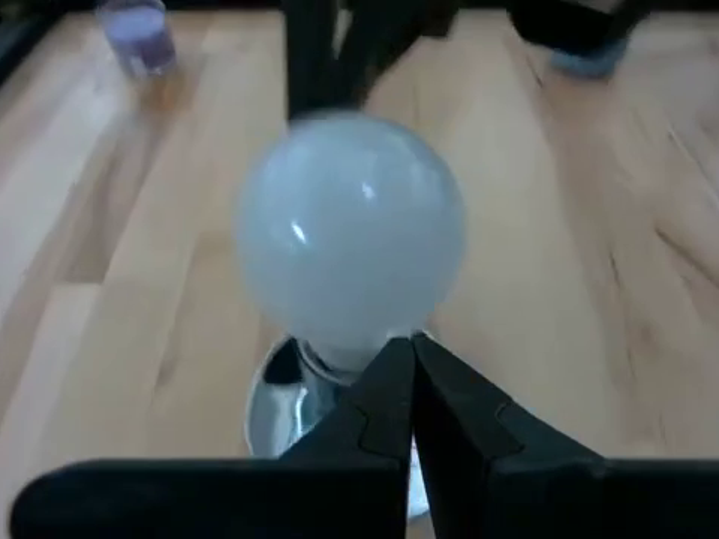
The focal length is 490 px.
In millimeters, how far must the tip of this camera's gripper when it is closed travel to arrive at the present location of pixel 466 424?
43

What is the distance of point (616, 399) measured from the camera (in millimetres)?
222

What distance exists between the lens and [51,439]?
21.5cm

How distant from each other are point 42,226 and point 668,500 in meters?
0.34

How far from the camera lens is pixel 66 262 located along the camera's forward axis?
277 mm

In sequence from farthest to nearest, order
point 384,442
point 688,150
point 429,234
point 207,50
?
1. point 207,50
2. point 688,150
3. point 429,234
4. point 384,442

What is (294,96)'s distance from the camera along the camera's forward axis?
0.513 ft

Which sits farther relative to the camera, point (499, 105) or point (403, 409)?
point (499, 105)

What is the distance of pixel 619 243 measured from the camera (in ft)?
0.92

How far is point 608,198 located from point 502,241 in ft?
0.27

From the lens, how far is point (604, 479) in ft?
0.12

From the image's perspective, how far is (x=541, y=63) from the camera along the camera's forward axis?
15.89 inches

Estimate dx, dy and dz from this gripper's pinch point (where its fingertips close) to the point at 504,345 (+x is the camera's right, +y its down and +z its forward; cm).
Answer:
(6.1, 1.8, 13.2)

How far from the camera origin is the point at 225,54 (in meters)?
0.42

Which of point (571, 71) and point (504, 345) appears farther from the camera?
point (571, 71)

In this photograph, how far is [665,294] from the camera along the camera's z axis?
258mm

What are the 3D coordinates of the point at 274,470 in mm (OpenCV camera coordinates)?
(-6, 14, 34)

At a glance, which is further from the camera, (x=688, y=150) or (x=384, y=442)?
(x=688, y=150)

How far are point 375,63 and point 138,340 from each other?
178 mm

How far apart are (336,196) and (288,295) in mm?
24

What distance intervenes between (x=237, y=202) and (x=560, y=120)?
0.24m

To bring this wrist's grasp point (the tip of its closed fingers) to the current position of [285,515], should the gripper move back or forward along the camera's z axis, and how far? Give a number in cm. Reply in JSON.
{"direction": "back", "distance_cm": 7.5}

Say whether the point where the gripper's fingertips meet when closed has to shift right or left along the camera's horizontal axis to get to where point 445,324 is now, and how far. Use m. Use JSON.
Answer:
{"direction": "right", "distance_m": 0.033}

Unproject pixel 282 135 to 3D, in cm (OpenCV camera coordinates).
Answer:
(-5.5, -9.5, 34.7)

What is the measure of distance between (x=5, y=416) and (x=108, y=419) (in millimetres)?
48

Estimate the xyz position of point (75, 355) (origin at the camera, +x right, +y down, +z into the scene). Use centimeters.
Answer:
(-14.1, 4.3, 24.0)

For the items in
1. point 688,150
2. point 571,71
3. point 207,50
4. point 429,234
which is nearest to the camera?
point 429,234
